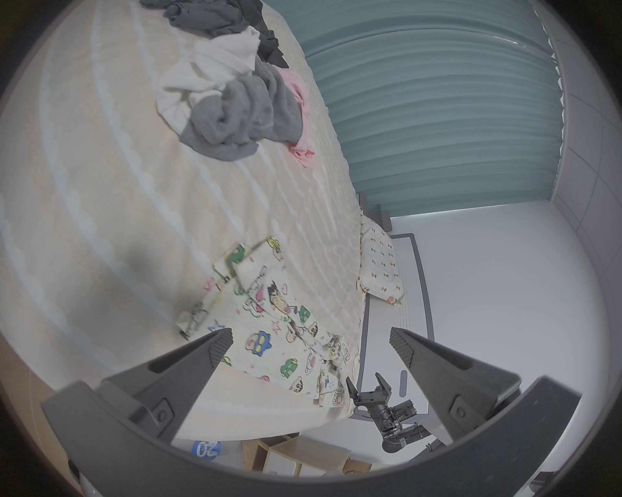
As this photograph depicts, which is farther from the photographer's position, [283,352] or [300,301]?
[300,301]

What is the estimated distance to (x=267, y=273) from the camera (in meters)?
0.23

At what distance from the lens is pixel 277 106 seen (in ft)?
0.91

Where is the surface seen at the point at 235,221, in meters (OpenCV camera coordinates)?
(-0.112, -0.041, 0.239)

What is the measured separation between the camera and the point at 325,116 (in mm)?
842

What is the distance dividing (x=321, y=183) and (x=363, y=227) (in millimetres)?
803

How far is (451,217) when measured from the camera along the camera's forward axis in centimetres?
139.4

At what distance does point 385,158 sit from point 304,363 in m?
1.59

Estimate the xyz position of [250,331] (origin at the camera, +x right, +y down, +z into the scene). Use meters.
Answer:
(-0.083, 0.116, 0.214)

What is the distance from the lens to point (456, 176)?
119.0cm

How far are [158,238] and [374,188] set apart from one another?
174.9cm

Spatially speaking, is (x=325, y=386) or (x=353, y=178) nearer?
(x=325, y=386)

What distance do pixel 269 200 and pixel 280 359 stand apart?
301 millimetres

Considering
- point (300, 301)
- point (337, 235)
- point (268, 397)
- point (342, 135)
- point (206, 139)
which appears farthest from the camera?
point (342, 135)

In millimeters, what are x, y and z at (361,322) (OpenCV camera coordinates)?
(318, 460, 964)

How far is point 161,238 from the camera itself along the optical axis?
14.2 cm

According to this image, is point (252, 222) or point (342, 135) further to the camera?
point (342, 135)

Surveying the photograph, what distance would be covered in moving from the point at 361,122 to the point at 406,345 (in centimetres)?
153.6

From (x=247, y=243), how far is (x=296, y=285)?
0.16m

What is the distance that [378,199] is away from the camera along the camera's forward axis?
1660 millimetres

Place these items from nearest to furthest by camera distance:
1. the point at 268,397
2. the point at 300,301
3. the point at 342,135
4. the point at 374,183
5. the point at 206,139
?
the point at 206,139 → the point at 268,397 → the point at 300,301 → the point at 342,135 → the point at 374,183

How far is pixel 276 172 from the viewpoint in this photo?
0.35 m

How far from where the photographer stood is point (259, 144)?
302 millimetres
